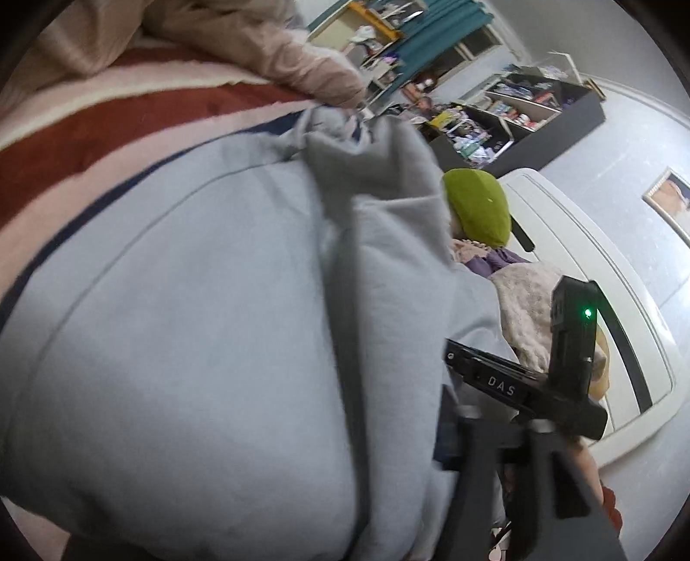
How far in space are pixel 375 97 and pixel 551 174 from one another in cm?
182.5

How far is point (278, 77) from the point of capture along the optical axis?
0.488 m

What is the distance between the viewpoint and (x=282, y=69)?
18.30 inches

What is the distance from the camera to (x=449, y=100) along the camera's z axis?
2285mm

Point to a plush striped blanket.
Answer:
(107, 129)

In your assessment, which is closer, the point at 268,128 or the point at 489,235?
the point at 268,128

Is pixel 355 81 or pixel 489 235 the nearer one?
pixel 355 81

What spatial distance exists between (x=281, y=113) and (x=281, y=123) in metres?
0.050

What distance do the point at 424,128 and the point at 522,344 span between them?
59.15 inches

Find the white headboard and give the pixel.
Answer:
[605, 276]

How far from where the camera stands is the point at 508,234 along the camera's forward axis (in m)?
0.811

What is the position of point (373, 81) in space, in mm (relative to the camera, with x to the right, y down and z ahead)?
(280, -1969, 2075)

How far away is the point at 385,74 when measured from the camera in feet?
6.575

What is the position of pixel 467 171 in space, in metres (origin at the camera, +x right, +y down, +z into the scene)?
(0.462, -0.417, 0.875)

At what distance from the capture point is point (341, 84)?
0.660 meters

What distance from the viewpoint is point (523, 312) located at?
17.90 inches

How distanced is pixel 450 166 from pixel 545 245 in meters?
0.700

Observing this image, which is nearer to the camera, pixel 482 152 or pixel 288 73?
pixel 288 73

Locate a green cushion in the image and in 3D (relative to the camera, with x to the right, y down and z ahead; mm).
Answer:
[477,207], at (456, -256, 811)

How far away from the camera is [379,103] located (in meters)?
2.261

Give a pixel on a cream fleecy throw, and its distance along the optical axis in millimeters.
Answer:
(525, 302), 461 millimeters
